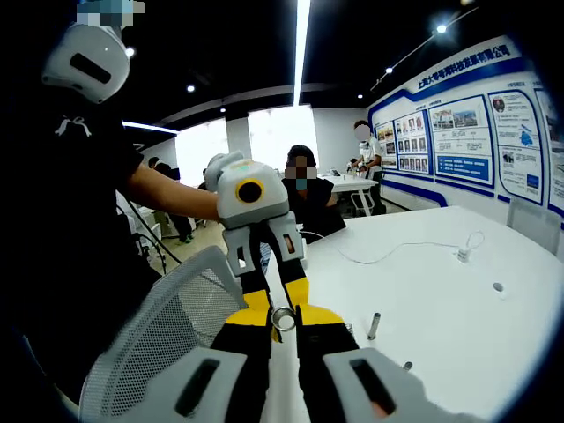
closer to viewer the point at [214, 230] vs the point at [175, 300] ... the point at [175, 300]
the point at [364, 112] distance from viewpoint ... 13.5 ft
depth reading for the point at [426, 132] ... 6.8 ft
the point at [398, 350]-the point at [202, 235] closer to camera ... the point at [398, 350]
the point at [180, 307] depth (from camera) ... 0.8 ft
